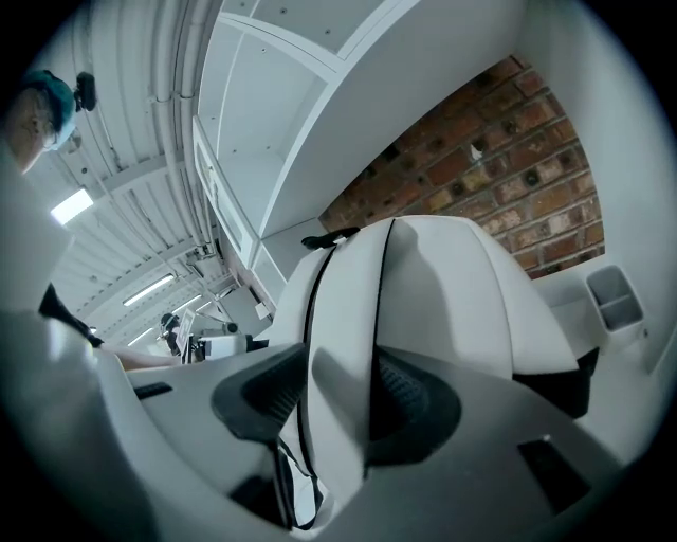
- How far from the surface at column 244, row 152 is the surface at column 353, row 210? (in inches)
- About 16.9 in, straight-line.
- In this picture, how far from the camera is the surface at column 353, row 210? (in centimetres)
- About 53.0 cm.
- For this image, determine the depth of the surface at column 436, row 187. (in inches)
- It's 13.2 in away.
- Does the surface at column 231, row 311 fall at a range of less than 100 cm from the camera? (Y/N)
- N
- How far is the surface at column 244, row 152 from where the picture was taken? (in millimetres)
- The surface at column 244, row 152 sits about 434 mm away.
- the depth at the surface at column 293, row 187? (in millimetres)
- Maybe 274 mm.
